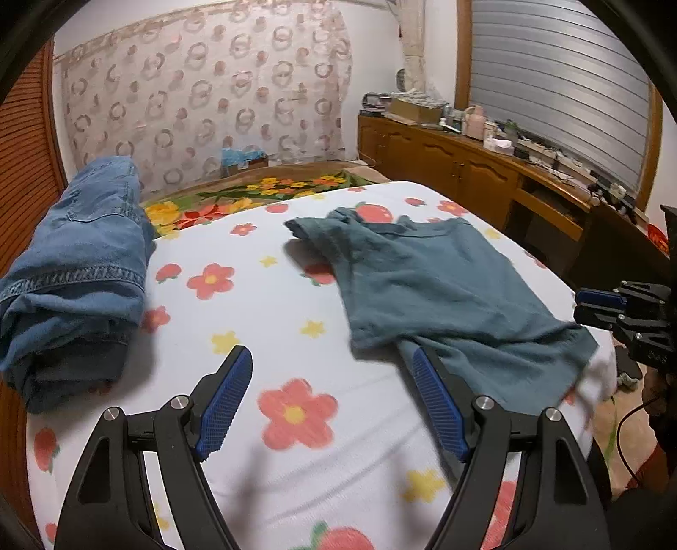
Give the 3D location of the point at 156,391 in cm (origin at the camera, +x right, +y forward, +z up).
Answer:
(-13.0, 15.1, -7.9)

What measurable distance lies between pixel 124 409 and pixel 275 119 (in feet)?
6.40

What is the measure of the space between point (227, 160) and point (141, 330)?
1.75m

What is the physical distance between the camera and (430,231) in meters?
0.30

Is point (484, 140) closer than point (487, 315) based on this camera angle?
No

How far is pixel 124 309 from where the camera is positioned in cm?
13.5

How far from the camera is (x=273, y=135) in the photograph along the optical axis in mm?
1650

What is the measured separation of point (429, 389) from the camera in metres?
0.09

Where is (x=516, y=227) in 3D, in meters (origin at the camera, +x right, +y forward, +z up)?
(1.014, 1.146, 0.315)

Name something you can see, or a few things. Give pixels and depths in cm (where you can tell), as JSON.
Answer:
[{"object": "ring-patterned curtain", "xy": [203, 93]}, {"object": "small blue box", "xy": [243, 159], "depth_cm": 159.4}, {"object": "grey shutter", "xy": [554, 81]}, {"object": "flowered bedsheet", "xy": [262, 322], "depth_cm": 20.8}, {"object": "cluttered wooden cabinet", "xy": [457, 165], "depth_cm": 123.0}]

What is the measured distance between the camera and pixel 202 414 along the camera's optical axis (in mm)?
66

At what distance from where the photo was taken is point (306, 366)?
0.586 feet

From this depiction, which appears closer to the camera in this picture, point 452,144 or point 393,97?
point 452,144

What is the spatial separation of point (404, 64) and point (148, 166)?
207.4cm

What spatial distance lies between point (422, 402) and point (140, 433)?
160 millimetres

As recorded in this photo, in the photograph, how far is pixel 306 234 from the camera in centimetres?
26.5

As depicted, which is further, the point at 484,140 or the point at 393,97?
the point at 393,97

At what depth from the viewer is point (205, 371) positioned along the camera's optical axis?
0.556 feet
